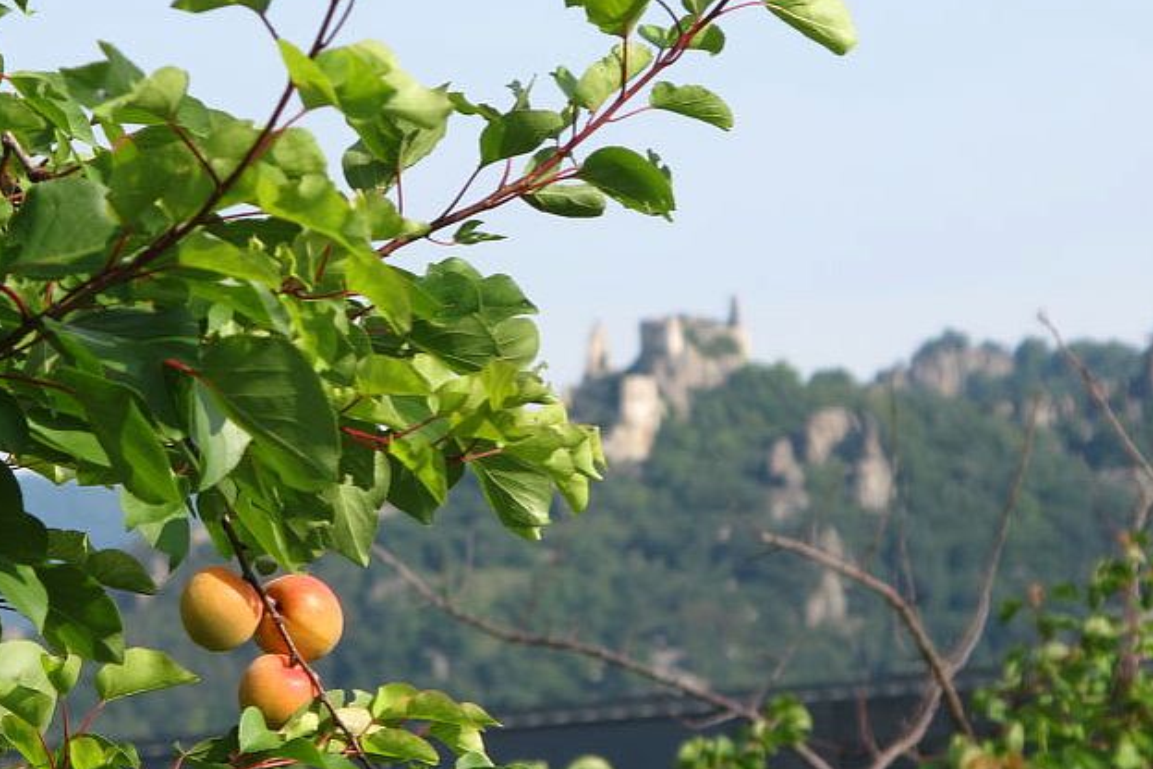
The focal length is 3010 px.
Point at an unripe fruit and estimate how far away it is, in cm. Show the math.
Position in the image: (218, 609)
Endpoints: (200, 570), (237, 646)
Apparent size = sqrt((237 - 200)^2 + (646 - 570)^2) = 85 px
Physical size: about 4.5 cm
Depth = focal length * physical size / apparent size = 3010 * 4.5 / 85 = 159.4 cm
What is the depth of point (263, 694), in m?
1.603
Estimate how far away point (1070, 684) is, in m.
3.468
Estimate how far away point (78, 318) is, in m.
1.373
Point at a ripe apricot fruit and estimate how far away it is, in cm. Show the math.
Position in the image: (302, 616)
Endpoints: (300, 573), (307, 660)
Apparent size = sqrt((307 - 300)^2 + (660 - 573)^2) = 87 px
Physical size: about 4.7 cm
Depth = focal length * physical size / apparent size = 3010 * 4.7 / 87 = 162.6 cm
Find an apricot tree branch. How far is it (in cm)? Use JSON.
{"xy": [970, 627], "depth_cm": 344.0}
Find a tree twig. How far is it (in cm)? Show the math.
Position in the image: (897, 609)
Endpoints: (764, 531), (970, 729)
Apparent size = sqrt((970 - 764)^2 + (729 - 531)^2) = 286 px
Physical size: about 30.3 cm
Depth = focal length * physical size / apparent size = 3010 * 30.3 / 286 = 318.9 cm
